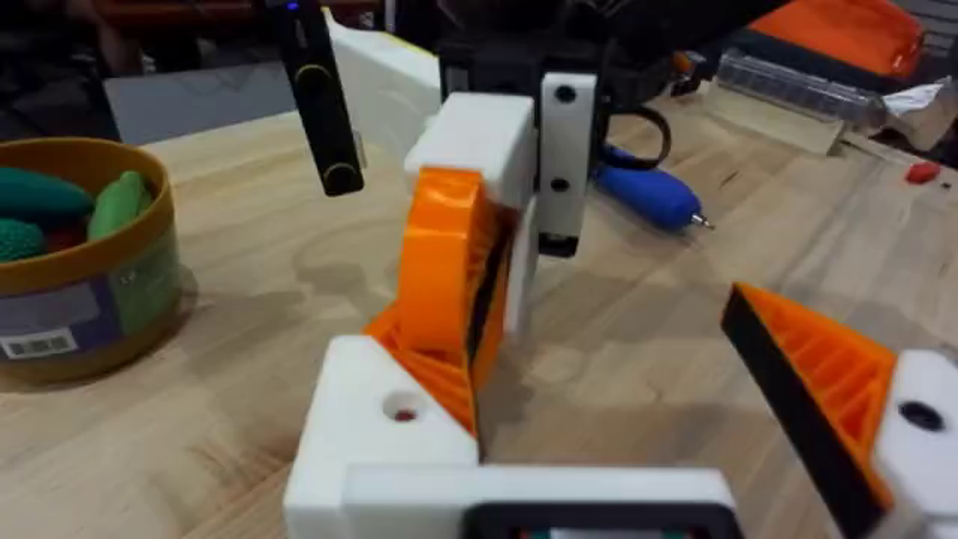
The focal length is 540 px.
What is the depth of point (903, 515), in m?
0.098
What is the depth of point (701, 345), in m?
0.423
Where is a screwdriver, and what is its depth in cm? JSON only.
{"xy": [650, 192], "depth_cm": 53.8}
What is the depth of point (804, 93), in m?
0.722
